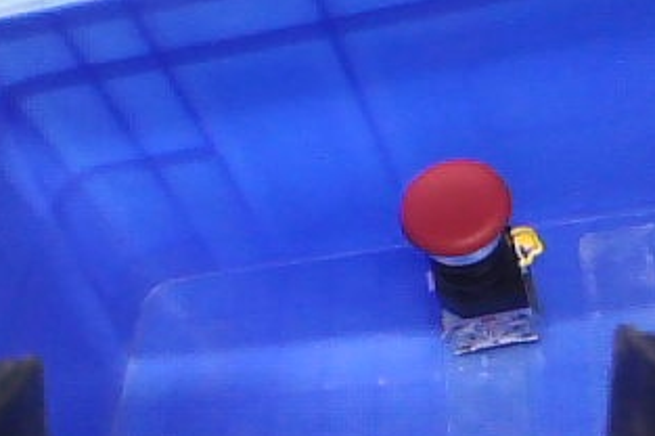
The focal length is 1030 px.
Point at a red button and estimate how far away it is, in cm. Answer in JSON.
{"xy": [459, 204], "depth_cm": 34.9}
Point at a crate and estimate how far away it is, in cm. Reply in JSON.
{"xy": [132, 175], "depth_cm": 41.9}
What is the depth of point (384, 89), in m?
0.373
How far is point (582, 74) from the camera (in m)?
0.363
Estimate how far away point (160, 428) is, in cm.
41.9
